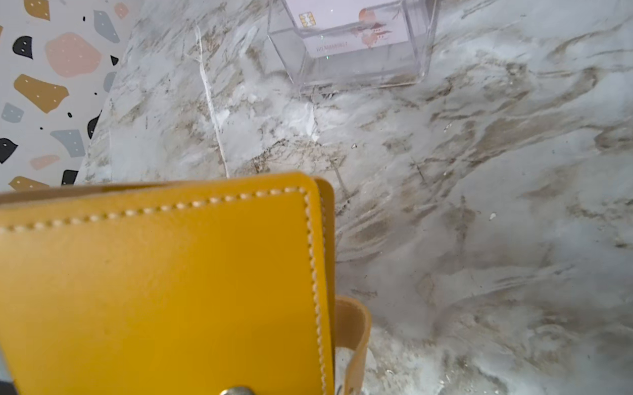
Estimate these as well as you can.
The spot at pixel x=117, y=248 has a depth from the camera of 0.069 m.
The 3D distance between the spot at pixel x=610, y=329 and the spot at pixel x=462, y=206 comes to 0.084 m.
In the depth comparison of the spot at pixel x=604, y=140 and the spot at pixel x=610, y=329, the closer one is the spot at pixel x=610, y=329.
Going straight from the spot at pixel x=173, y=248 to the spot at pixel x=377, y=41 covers 0.215 m.
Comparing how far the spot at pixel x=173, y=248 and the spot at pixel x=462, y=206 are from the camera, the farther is the spot at pixel x=462, y=206.
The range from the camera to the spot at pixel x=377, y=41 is 0.242 m.
